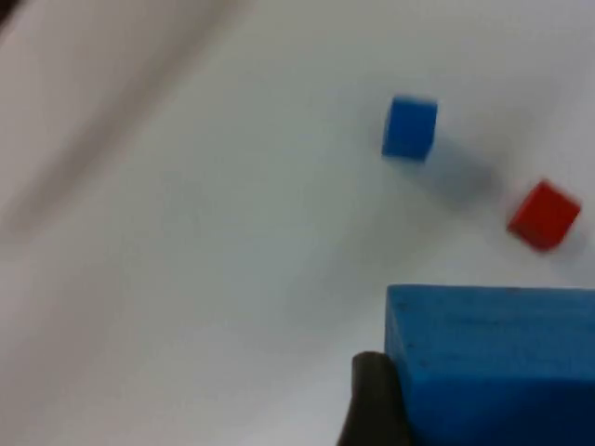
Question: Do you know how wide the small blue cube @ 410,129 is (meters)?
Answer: ~0.031 meters

